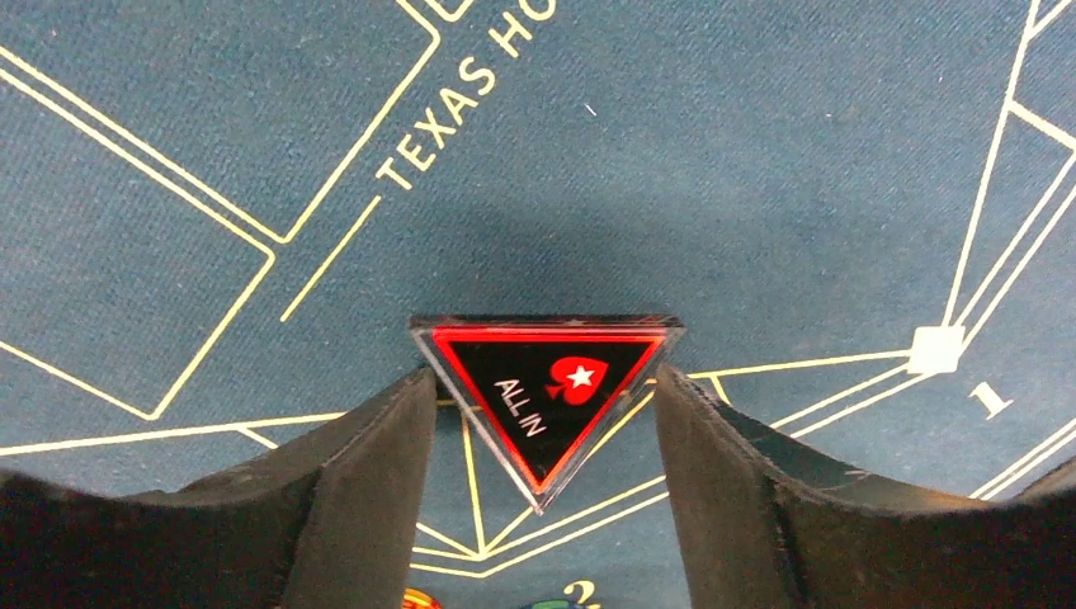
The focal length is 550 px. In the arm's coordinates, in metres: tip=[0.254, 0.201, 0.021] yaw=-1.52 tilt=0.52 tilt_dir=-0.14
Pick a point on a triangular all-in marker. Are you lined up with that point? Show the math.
Triangular all-in marker: pixel (546, 387)
Where the gripper would land: (541, 409)
Error right in the picture ≈ 0.001 m
Error up in the picture ≈ 0.007 m
Picture right, in the arm's axes = (cos(yaw), sin(yaw)) = (cos(-1.52), sin(-1.52)) = (0.051, -0.999)
Picture up, in the arm's axes = (-sin(yaw), cos(yaw)) = (0.999, 0.051)
Move = error right * picture right + error up * picture up = 0.001 * (0.051, -0.999) + 0.007 * (0.999, 0.051) = (0.007, -0.001) m
Target = tip + move = (0.254, 0.201) + (0.007, -0.001) = (0.261, 0.200) m
Length of the move = sqrt(0.007^2 + (-0.001)^2) = 0.007 m
Lined up (within 0.02 m)? 0.007 < 0.02, so yes
